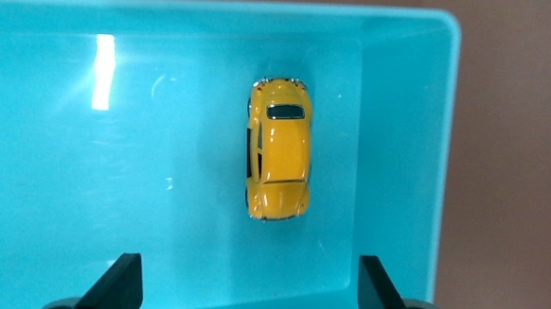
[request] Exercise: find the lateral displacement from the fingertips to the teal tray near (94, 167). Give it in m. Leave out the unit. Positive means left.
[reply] 0.11
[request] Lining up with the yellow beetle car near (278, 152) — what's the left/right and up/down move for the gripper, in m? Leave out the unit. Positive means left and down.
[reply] (-0.01, -0.04)
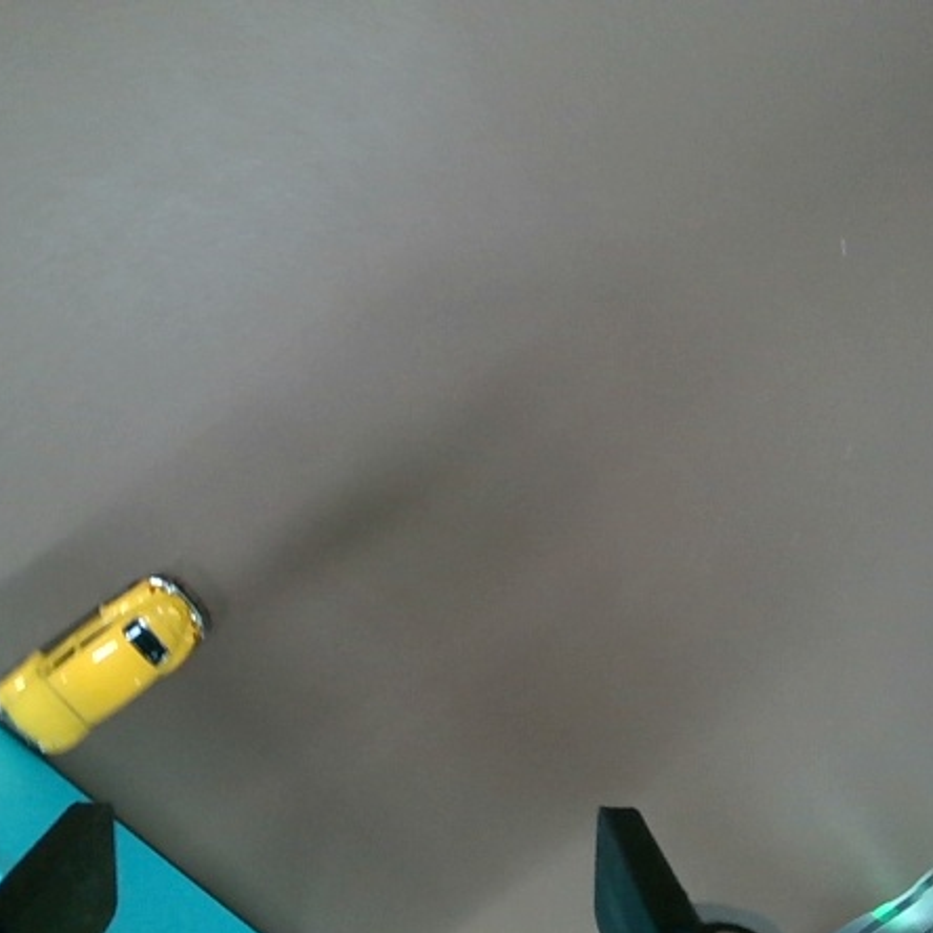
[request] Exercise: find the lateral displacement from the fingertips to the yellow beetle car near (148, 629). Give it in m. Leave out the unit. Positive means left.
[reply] 0.12
